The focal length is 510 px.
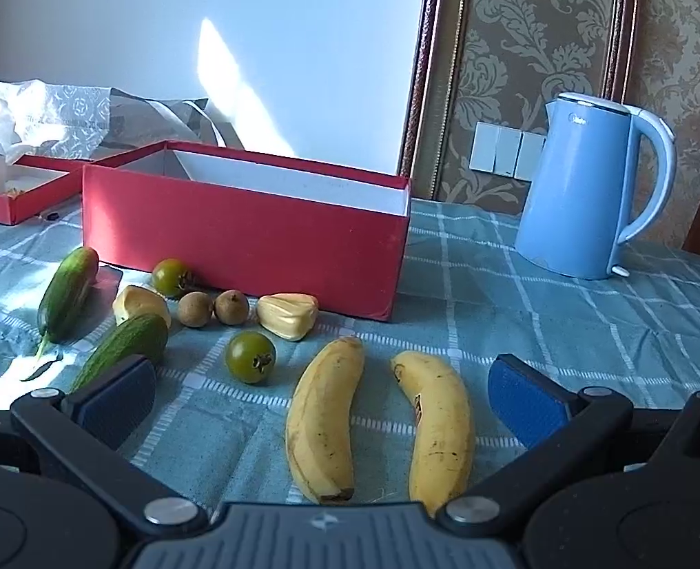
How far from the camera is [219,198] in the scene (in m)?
0.421

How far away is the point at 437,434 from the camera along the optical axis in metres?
0.283

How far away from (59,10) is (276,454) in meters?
1.201

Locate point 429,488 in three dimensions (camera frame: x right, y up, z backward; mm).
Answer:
(42, -107, -252)

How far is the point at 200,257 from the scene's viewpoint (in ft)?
1.456

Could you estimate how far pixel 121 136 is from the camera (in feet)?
2.428

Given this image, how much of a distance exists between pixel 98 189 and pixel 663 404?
0.542 m

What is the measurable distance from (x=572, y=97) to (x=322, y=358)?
0.494 metres

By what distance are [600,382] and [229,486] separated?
317 millimetres

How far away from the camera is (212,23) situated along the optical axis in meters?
0.955

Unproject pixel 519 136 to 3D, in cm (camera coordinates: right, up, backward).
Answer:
(31.6, 26.8, -88.8)

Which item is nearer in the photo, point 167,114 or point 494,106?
point 167,114

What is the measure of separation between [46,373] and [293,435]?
178 millimetres

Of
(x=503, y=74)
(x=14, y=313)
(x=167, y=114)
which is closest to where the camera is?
(x=14, y=313)

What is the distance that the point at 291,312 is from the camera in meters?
0.399

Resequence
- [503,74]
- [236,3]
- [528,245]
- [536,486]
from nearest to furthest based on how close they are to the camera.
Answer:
[536,486]
[528,245]
[503,74]
[236,3]

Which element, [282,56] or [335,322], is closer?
[335,322]

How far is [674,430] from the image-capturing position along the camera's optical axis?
74mm

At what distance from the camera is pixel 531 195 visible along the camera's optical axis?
68.0cm

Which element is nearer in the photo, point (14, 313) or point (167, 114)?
point (14, 313)

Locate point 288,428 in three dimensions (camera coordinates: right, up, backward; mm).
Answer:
(-33, -80, -276)

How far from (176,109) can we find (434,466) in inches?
32.94

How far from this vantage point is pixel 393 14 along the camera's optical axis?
0.898 meters
